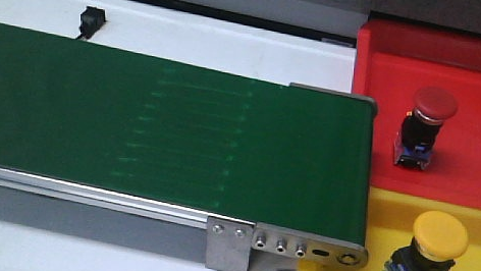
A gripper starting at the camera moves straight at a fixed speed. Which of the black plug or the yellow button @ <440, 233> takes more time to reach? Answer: the black plug
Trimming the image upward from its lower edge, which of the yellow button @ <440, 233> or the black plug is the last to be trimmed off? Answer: the black plug
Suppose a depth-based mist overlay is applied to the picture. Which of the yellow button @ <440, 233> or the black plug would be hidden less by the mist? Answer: the yellow button
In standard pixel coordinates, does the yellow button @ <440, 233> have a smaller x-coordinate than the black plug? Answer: no
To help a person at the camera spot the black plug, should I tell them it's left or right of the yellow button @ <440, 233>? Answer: left
